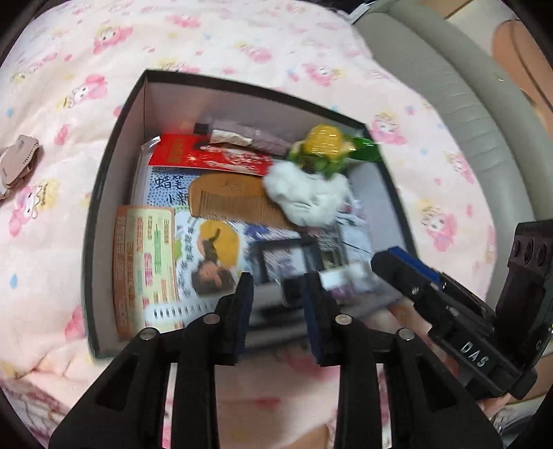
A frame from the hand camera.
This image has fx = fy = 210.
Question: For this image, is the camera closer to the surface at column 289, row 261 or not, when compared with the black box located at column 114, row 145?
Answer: No

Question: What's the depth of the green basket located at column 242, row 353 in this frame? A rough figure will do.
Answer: This image doesn't seem to have a green basket in it.

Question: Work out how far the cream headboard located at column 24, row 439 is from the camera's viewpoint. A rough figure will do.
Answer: This image doesn't seem to have a cream headboard in it.

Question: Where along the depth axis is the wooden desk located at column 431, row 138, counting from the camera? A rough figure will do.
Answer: I don't see the wooden desk anywhere in the frame.

